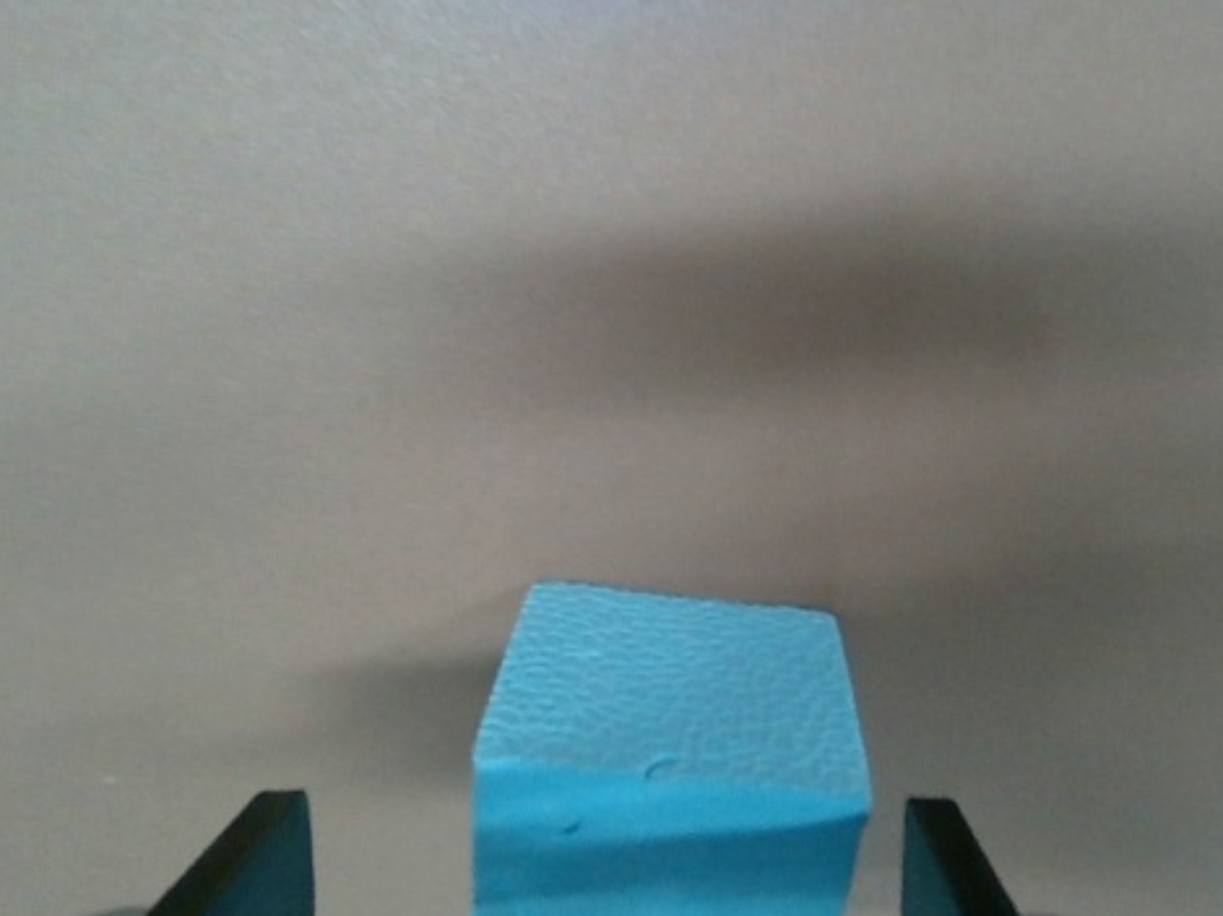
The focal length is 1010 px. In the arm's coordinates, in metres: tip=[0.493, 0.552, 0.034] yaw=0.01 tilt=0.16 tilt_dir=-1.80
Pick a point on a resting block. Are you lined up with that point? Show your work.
Resting block: pixel (672, 794)
Spot straight below the gripper: (616, 820)
Gap right in the picture ~ 0.010 m
Gap up in the picture ~ 0.015 m
Picture right, in the arm's axes = (cos(yaw), sin(yaw)) = (cos(0.01), sin(0.01)) = (1.000, 0.010)
Picture up, in the arm's axes = (-sin(yaw), cos(yaw)) = (-0.010, 1.000)
Move = gap right * picture right + gap up * picture up = 0.010 * (1.000, 0.010) + 0.015 * (-0.010, 1.000) = (0.010, 0.015) m
Target = tip + move = (0.493, 0.552) + (0.010, 0.015) = (0.503, 0.567) m
Distance to move = sqrt(0.010**2 + 0.015**2) = 0.018 m
Lined up (within 0.02 m)? 0.018 < 0.02, so yes
